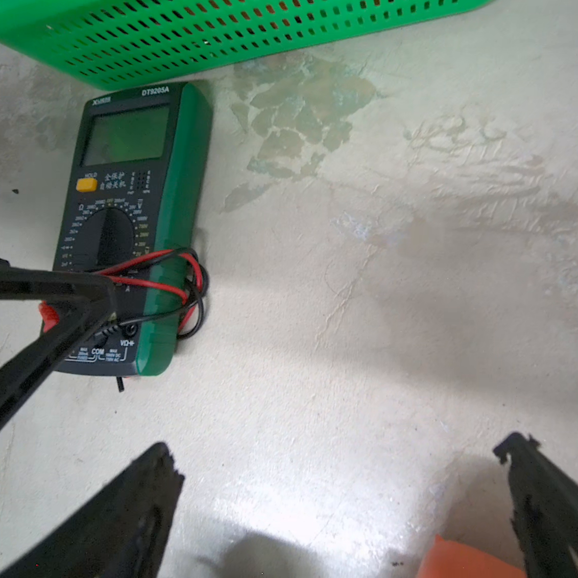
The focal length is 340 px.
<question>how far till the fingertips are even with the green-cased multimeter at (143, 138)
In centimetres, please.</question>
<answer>16.3 centimetres</answer>
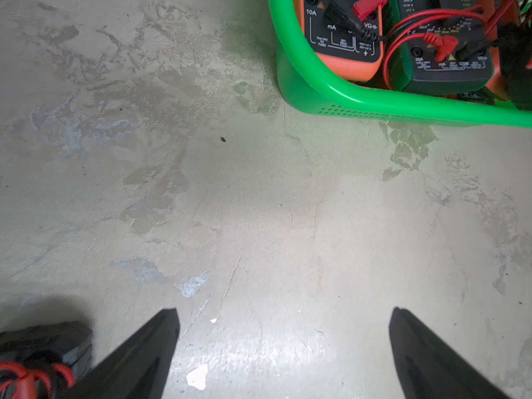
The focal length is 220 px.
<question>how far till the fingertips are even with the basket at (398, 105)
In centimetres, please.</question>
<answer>11.0 centimetres</answer>
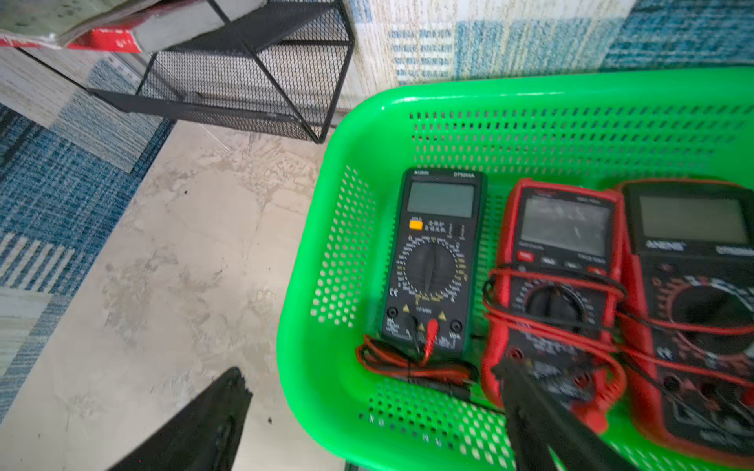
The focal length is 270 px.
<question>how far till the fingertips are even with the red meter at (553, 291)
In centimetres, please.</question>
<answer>9.5 centimetres</answer>
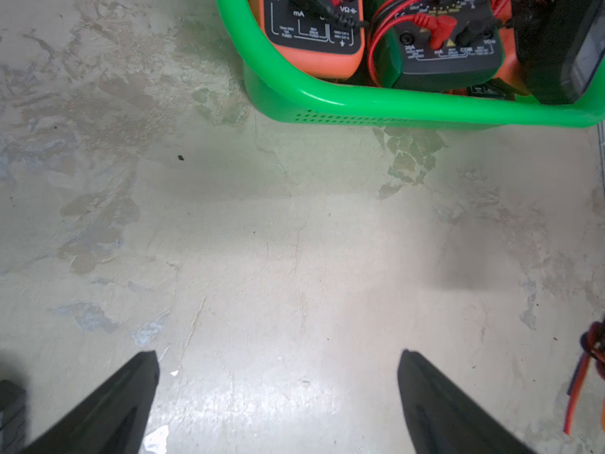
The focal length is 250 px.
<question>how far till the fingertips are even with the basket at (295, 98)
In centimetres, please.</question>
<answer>8.6 centimetres</answer>
